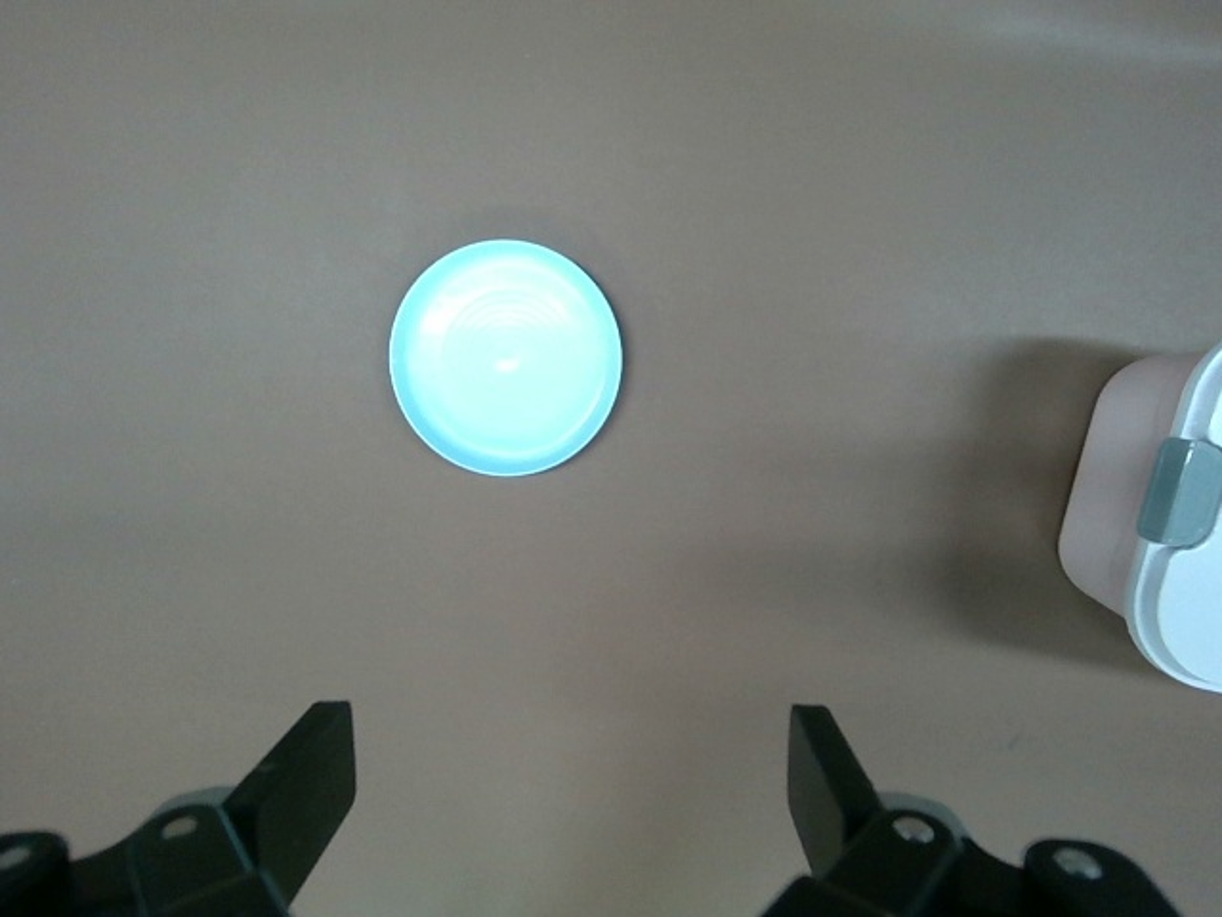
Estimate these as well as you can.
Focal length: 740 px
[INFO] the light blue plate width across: 18.5 cm
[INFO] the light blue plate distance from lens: 59.4 cm
